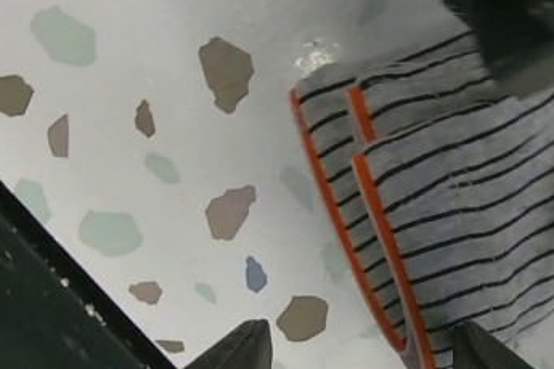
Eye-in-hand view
distance gripper fingertips→the grey striped underwear @ 496,210? I need it in m. Format: JSON
Answer:
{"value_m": 0.045}
